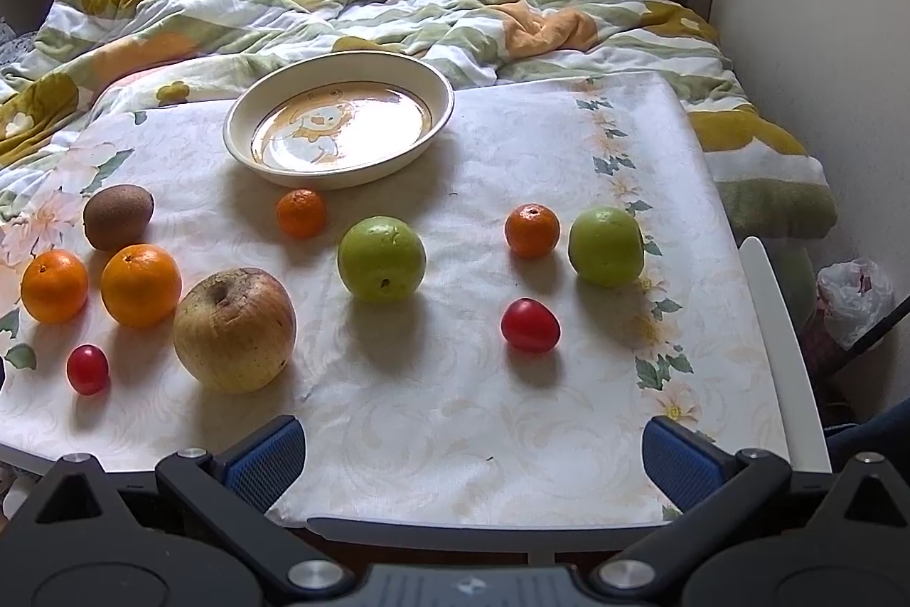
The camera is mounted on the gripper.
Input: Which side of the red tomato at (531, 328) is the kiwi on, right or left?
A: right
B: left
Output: B: left
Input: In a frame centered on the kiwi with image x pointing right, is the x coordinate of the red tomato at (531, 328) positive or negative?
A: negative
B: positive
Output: B: positive
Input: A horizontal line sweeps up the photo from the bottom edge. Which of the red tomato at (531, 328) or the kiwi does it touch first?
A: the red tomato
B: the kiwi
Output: A: the red tomato
